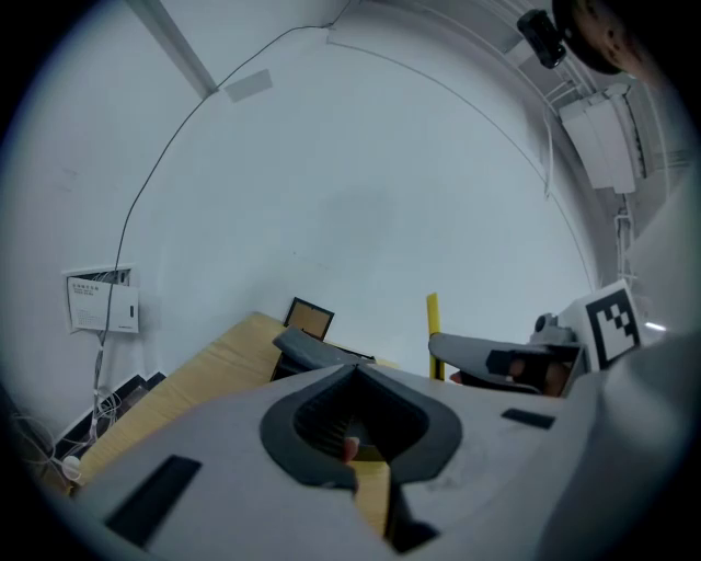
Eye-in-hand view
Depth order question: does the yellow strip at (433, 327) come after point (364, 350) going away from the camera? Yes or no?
No
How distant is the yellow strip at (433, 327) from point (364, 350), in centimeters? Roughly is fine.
51
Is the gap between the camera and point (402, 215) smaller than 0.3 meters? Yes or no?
No
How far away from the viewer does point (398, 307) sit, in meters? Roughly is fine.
0.61
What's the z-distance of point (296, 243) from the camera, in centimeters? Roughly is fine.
54
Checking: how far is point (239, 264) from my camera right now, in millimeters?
520
